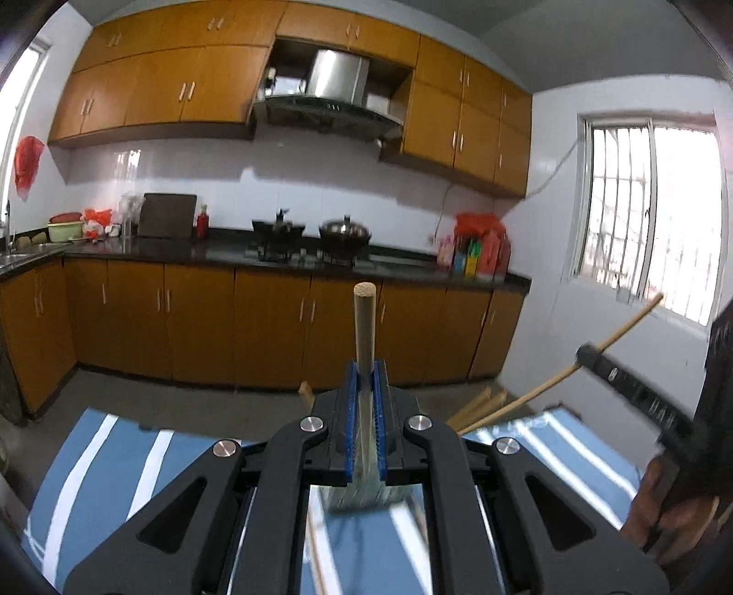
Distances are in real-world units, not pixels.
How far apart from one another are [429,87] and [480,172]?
26.64 inches

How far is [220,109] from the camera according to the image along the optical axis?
112.1 centimetres

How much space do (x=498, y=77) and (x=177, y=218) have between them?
252.1 cm

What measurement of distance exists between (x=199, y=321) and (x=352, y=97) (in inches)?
59.29

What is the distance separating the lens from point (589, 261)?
1.498 metres

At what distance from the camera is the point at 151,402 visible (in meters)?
1.105

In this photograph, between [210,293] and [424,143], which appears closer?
[210,293]

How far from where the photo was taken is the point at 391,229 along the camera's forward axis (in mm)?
2008

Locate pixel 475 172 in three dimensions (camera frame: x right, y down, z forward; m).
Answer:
(0.743, -0.841, 1.680)

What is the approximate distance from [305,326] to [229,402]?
1.993 feet

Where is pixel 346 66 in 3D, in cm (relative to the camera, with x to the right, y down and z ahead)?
(-11.6, -139.1, 128.3)

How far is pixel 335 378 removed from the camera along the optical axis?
158.0cm

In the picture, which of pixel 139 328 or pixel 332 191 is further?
pixel 332 191

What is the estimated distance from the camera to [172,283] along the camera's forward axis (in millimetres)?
1144

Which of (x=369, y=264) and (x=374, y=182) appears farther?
(x=374, y=182)

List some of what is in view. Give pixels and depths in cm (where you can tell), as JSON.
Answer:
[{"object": "dark counter", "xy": [221, 251]}, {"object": "range hood", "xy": [330, 100], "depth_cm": 120.4}, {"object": "wok", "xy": [345, 234], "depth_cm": 154.6}, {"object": "wooden-handled utensil", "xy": [364, 320]}]

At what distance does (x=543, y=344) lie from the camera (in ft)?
5.497

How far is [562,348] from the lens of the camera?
1.520 m
